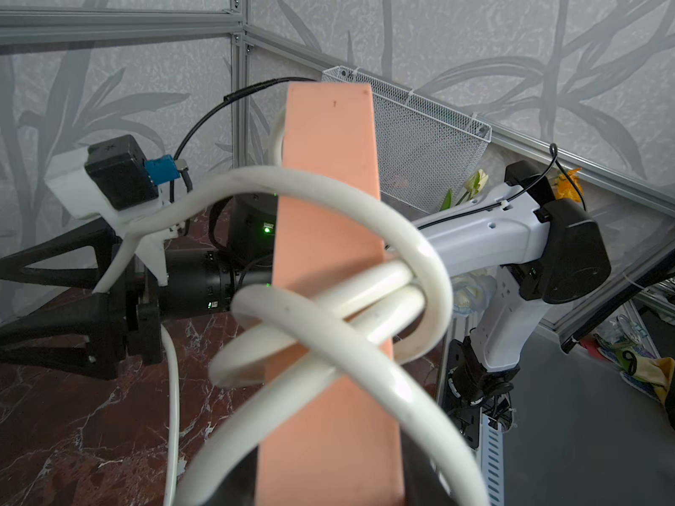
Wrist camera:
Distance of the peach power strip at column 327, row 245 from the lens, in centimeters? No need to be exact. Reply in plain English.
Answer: The z-distance from the camera to the peach power strip at column 327, row 245 is 8 centimeters.
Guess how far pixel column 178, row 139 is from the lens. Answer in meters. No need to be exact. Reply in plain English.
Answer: From the lens, pixel column 178, row 139 is about 0.67 meters away.
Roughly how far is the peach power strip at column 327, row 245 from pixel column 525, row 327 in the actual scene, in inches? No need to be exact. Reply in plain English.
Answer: As the crow flies, the peach power strip at column 327, row 245 to pixel column 525, row 327 is 16 inches.
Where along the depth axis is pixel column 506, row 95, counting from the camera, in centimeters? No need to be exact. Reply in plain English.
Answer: Relative to the camera, pixel column 506, row 95 sits at a depth of 56 centimeters.
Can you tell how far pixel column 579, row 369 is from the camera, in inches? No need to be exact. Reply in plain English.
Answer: The camera is separated from pixel column 579, row 369 by 28 inches.
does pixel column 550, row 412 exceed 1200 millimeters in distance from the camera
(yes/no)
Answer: no
